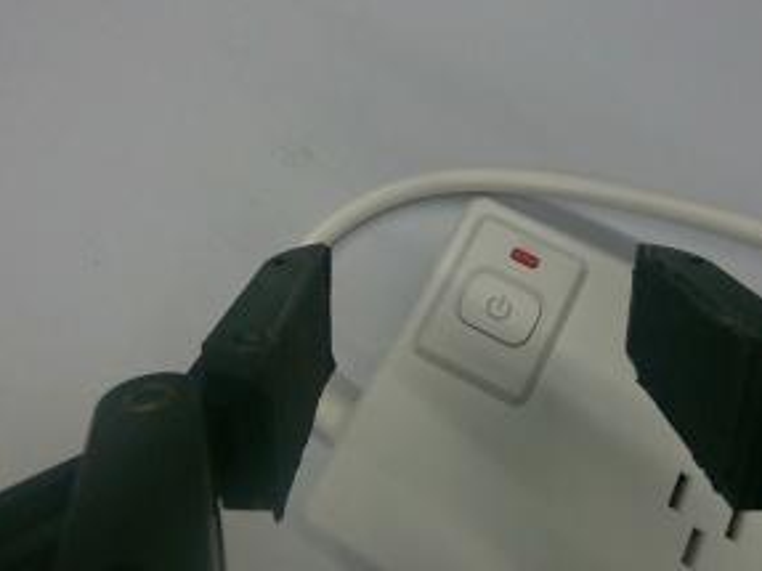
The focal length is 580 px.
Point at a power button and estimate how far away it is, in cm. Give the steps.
Location: (497, 309)
Endpoints: (464, 290), (535, 326)
Size in pixels = √((535 − 464)² + (326 − 290)²) = 80 px
True size ≈ 1.8 cm
Distance = focal length × true size ÷ size in pixels = 580 × 1.8 ÷ 80 = 13.1 cm
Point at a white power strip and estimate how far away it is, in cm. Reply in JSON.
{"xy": [511, 466], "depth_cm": 12.4}
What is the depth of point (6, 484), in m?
0.150
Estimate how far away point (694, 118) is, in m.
0.175
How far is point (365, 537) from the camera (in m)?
0.121
